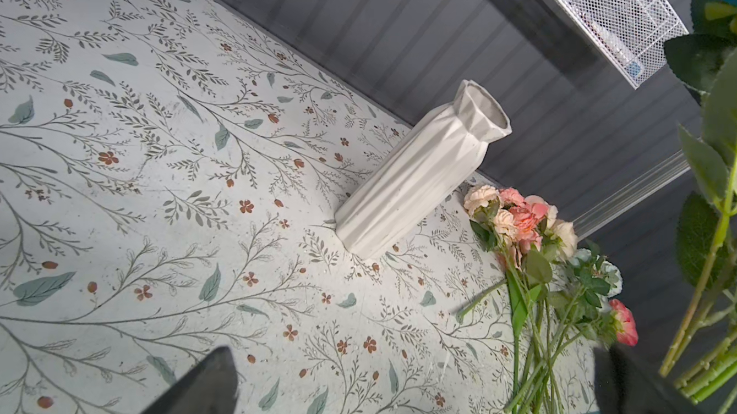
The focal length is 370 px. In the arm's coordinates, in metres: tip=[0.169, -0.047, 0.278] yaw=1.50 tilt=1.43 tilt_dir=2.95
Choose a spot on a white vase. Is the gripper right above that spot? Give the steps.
White vase: pixel (434, 159)
Where the gripper would land: below the picture
Error right in the picture ~ 0.105 m
Error up in the picture ~ 0.259 m
Picture right, in the arm's axes = (cos(yaw), sin(yaw)) = (cos(1.50), sin(1.50)) = (0.071, 0.997)
Picture up, in the arm's axes = (-sin(yaw), cos(yaw)) = (-0.997, 0.071)
Move = error right * picture right + error up * picture up = 0.105 * (0.071, 0.997) + 0.259 * (-0.997, 0.071) = (-0.251, 0.123) m
Goal = tip + move = (0.169, -0.047) + (-0.251, 0.123) = (-0.082, 0.076) m
Distance to move = sqrt((-0.251)**2 + 0.123**2) = 0.280 m
Lined up (within 0.02 m)? 0.280 >= 0.02, so no
